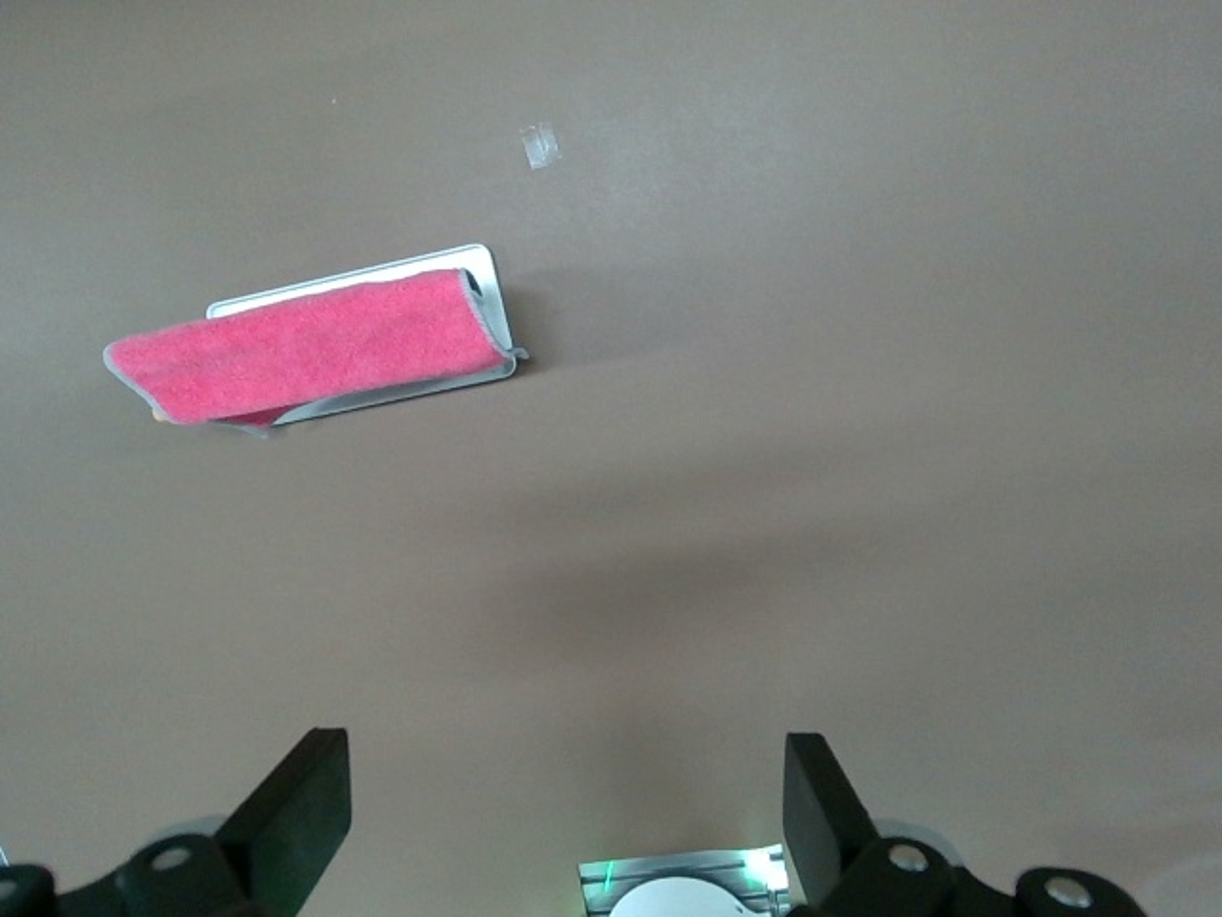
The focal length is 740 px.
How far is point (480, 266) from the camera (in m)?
0.577
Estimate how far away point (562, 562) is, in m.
0.630
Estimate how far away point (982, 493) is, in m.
0.595
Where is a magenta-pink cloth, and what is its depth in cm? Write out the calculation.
Position in the image: (243, 367)
Edges: (292, 300), (314, 397)
Apparent size = √((314 − 292)² + (397 − 300)²) = 99 px
Physical size ≈ 6.8 cm
Depth = focal length × physical size ÷ apparent size = 740 × 6.8 ÷ 99 = 50.8 cm
